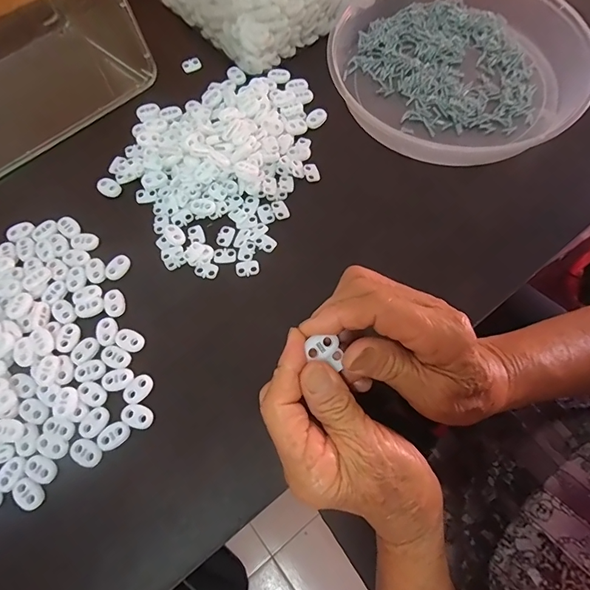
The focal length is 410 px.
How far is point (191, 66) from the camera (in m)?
0.425
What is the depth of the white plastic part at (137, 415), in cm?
28.8
